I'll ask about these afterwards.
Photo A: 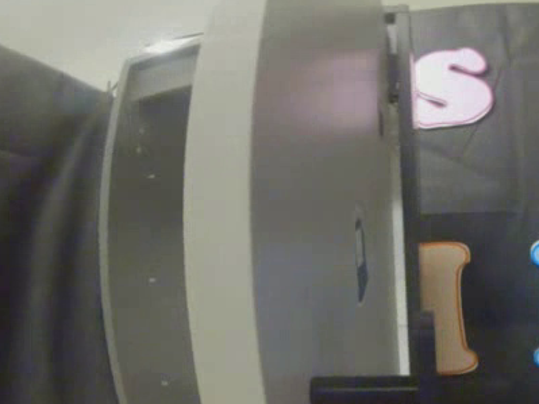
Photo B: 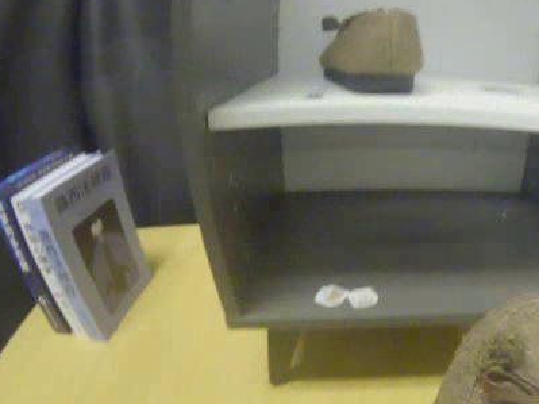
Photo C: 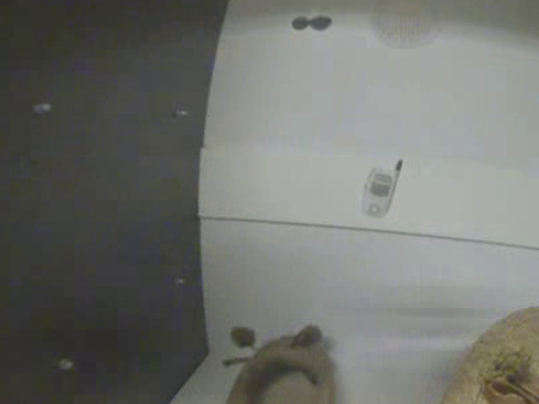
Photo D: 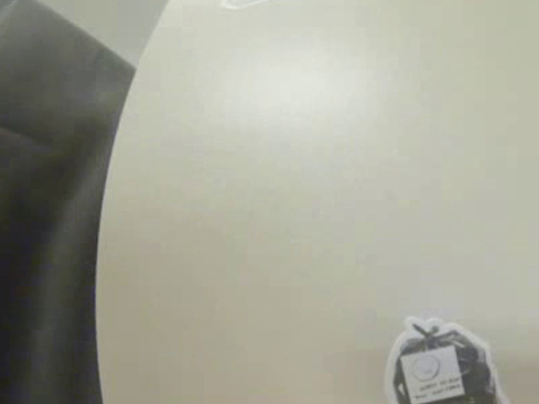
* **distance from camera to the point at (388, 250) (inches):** 5.8
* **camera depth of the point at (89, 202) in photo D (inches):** 34.4
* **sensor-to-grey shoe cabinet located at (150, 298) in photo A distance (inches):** 23.7
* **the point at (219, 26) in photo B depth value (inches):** 13.1
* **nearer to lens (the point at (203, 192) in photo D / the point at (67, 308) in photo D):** point at (203, 192) in photo D
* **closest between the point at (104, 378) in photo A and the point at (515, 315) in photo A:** point at (515, 315) in photo A
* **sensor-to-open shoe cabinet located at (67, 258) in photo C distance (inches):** 9.8
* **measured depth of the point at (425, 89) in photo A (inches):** 35.1
